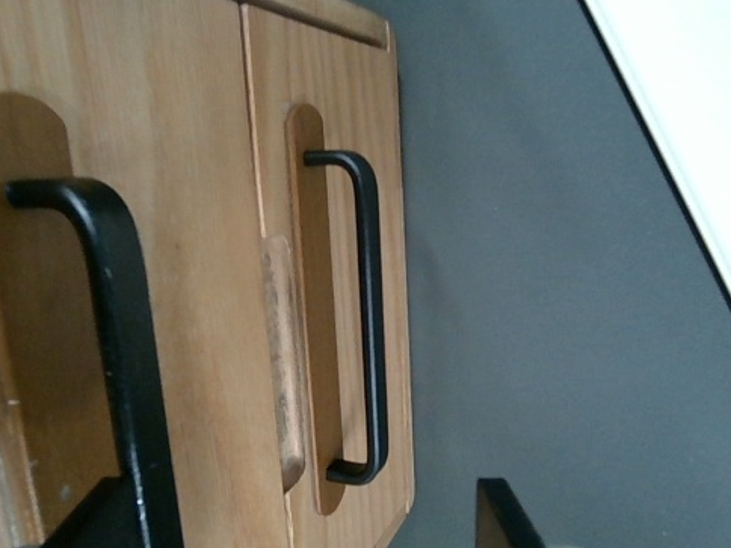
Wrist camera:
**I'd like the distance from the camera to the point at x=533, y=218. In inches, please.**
14.5

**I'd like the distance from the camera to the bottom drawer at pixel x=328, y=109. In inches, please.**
12.0

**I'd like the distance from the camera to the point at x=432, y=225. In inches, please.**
15.7

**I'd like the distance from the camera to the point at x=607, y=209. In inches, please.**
13.8

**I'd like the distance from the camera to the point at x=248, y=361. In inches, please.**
9.6

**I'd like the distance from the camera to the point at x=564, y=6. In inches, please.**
13.3

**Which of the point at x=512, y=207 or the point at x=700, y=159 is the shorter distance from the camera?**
point at x=700, y=159

